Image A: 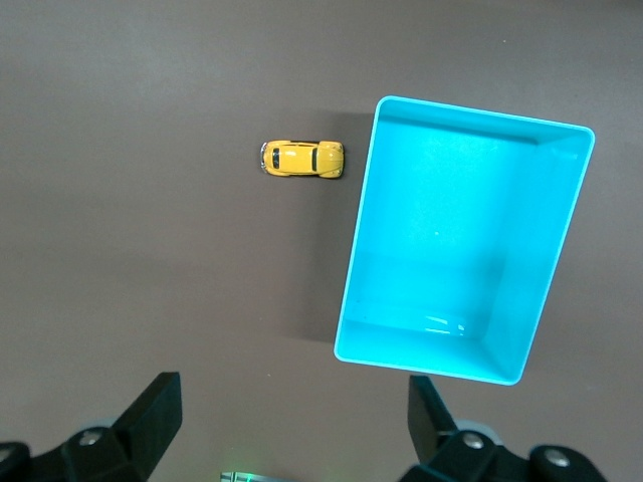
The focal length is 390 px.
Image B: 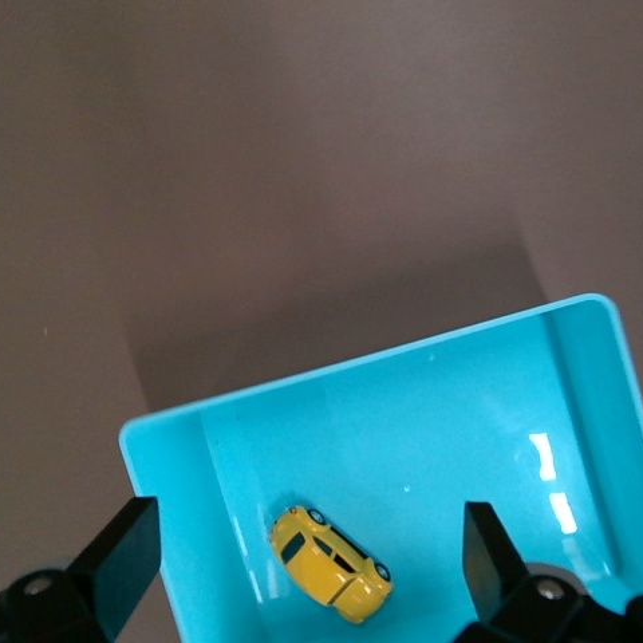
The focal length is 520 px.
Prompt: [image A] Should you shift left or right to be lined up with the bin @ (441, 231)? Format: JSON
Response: {"result": "right"}

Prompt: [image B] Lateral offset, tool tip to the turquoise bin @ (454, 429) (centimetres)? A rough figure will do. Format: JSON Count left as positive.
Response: {"left_cm": -10}

